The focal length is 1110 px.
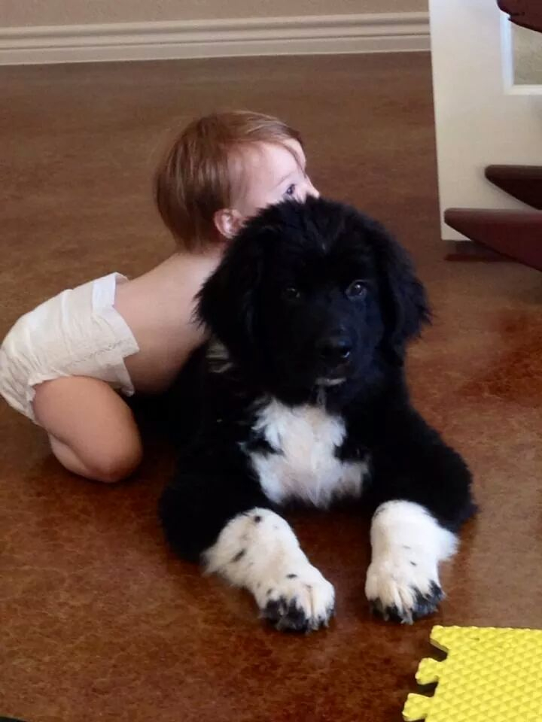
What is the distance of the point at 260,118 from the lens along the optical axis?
2.16m

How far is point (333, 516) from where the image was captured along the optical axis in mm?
1871

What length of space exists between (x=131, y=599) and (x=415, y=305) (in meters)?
0.64

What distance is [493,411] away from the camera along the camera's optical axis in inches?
84.5

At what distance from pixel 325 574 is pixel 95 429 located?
1.83 feet

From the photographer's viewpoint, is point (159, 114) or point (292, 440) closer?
point (292, 440)

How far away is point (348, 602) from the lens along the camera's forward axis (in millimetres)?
1633

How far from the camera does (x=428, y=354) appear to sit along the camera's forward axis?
2400 mm

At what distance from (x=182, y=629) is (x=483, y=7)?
177 cm

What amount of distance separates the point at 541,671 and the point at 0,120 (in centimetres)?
393

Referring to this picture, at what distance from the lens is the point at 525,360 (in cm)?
234

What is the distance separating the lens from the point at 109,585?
68.8 inches

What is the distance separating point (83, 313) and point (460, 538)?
0.82m

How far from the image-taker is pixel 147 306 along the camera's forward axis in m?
2.09

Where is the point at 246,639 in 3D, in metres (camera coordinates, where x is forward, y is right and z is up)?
(1.58, -0.03, -0.40)

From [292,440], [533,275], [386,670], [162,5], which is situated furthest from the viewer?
[162,5]

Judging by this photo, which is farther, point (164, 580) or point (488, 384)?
point (488, 384)

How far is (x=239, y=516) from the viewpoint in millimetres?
1699

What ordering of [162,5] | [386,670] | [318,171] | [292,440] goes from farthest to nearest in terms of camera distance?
[162,5]
[318,171]
[292,440]
[386,670]

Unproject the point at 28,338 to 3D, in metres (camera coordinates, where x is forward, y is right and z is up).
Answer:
(2.09, -0.46, 0.04)

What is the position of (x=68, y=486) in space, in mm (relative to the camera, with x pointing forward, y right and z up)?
(2068, -379, -236)

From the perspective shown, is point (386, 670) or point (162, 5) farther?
point (162, 5)

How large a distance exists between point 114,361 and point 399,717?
941 millimetres
